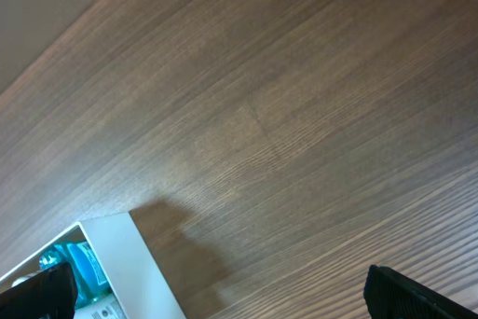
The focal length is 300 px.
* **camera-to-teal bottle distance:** 347 mm
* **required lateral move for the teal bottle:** left
